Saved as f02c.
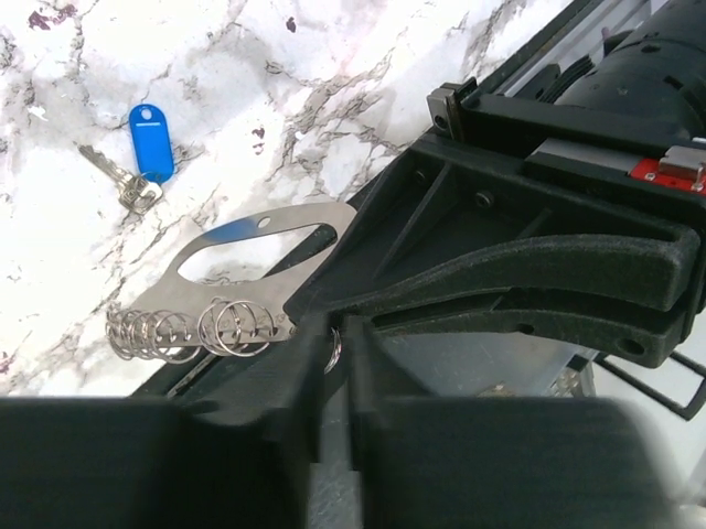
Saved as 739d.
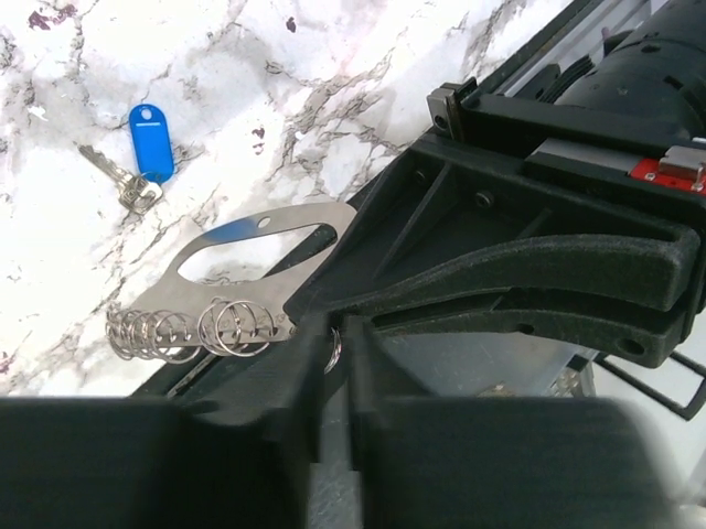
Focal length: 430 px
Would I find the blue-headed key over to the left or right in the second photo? Left
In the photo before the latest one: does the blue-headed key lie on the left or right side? Left
